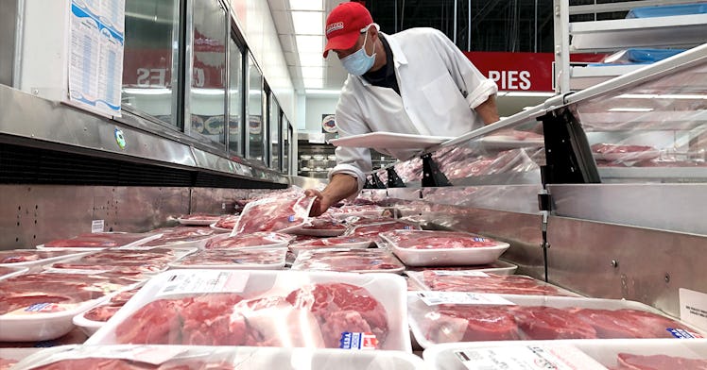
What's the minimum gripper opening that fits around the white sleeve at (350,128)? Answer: 15 cm.
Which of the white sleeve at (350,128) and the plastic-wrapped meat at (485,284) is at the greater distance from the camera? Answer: The white sleeve.
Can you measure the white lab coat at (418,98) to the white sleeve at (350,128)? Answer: 29 cm.
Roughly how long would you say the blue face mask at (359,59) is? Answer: 16 cm.
